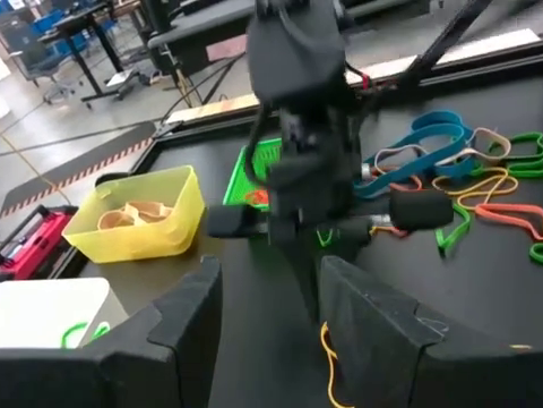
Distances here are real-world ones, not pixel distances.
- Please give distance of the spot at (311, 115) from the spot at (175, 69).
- 1028 millimetres
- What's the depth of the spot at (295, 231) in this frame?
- 276 millimetres
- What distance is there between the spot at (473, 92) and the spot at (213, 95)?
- 3085 millimetres
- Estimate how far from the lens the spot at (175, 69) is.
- 1166 millimetres
